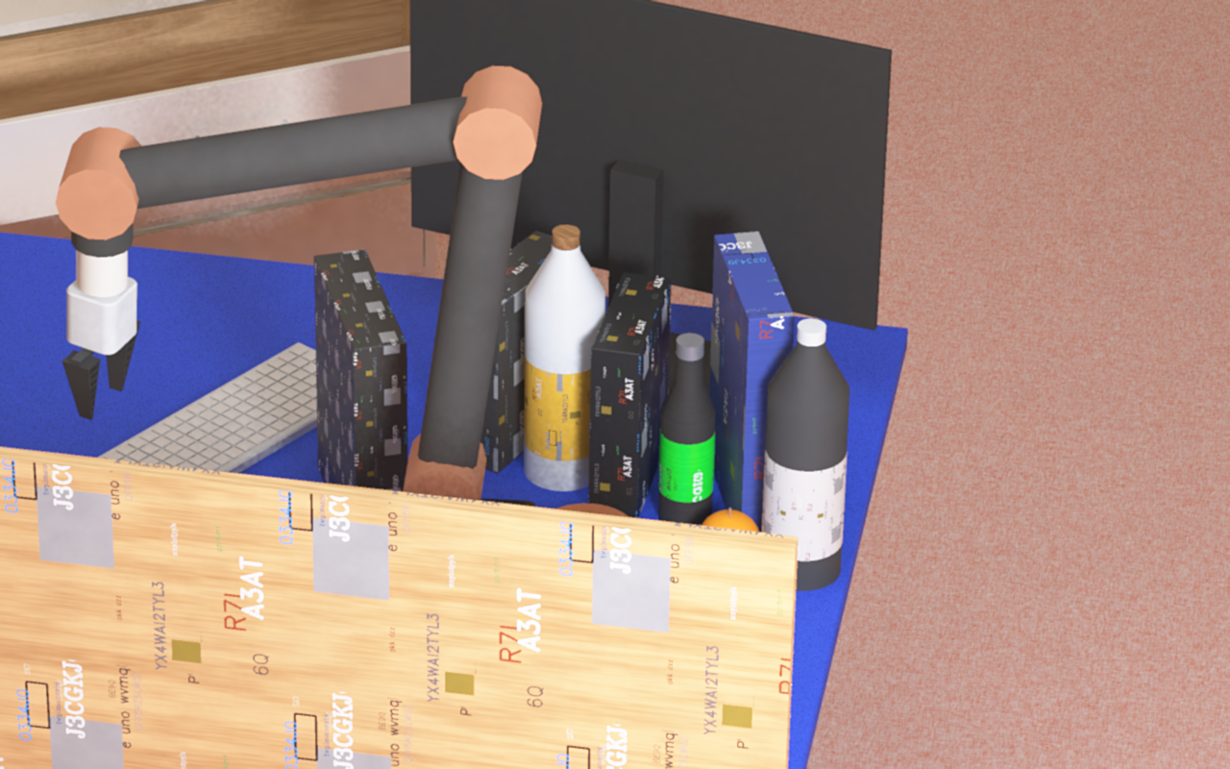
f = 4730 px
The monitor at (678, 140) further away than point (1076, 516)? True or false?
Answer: False
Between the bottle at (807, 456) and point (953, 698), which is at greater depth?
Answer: Point (953, 698)
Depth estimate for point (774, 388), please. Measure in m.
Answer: 5.05 m
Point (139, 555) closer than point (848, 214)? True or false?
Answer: True
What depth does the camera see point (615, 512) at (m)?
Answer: 5.24 m
